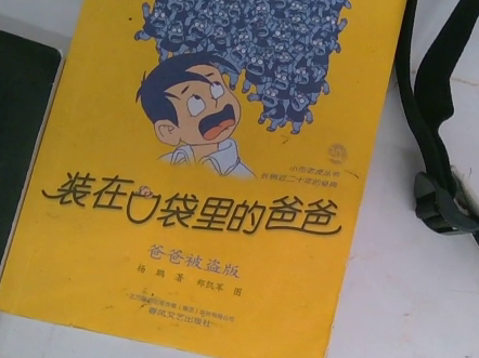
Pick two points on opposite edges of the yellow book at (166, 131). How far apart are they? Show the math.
Physical span ≈ 14.2 cm
Opposite edges: (53, 106), (365, 177)
Span in pixels = sqrt((365 - 53)^2 + (177 - 106)^2) = 320 px
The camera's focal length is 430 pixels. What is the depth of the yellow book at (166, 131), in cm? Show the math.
Depth = focal length * physical span / span in pixels = 430 * 14.2 / 320 = 19.1 cm
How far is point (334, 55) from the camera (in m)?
0.201
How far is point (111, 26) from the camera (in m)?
0.185
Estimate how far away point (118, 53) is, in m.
0.185
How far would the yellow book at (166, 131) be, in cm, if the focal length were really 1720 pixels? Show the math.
Depth = focal length * physical span / span in pixels = 1720 * 14.2 / 320 = 76.3 cm
